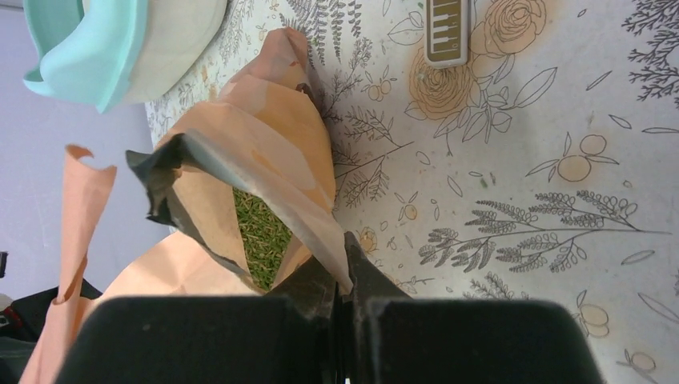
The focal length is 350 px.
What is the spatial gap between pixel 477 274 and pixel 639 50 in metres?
0.113

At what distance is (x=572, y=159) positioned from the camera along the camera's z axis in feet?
0.448

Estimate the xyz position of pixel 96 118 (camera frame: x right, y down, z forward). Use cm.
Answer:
(-52.8, -16.7, 73.4)

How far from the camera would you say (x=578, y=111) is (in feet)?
0.435

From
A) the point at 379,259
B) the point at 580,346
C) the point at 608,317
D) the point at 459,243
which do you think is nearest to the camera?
the point at 580,346

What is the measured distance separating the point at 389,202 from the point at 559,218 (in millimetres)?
97

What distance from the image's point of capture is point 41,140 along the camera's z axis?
2.215ft

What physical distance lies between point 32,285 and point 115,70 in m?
0.514

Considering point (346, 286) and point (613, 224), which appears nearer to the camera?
point (346, 286)

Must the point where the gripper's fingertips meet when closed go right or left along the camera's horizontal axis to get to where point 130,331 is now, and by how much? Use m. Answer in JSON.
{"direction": "left", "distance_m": 0.019}

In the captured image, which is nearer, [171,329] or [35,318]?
[171,329]

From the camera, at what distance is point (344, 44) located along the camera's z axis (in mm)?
229

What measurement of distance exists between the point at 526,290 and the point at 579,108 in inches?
3.25

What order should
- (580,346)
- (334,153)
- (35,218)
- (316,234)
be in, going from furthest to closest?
(35,218) > (334,153) > (316,234) > (580,346)

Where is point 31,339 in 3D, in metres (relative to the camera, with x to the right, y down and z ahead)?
(-0.255, 0.118, 0.281)

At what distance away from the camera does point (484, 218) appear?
0.170 m

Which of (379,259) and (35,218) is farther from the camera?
(35,218)

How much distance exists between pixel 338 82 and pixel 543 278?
0.172 metres

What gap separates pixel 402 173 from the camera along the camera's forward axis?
0.678 ft

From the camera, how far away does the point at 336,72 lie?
23.9 centimetres

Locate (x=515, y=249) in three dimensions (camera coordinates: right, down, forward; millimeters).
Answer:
(80, 25, 160)

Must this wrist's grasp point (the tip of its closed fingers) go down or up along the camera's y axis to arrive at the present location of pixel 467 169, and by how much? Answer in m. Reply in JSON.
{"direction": "up", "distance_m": 0.032}

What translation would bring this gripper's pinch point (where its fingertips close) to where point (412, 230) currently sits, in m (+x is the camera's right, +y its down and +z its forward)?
(0.043, 0.003, 0.058)

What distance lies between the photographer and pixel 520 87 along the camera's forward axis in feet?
0.485

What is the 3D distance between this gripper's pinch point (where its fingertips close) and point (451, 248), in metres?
0.072

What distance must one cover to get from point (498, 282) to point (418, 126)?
9.2 cm

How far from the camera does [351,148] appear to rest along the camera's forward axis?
0.239 metres
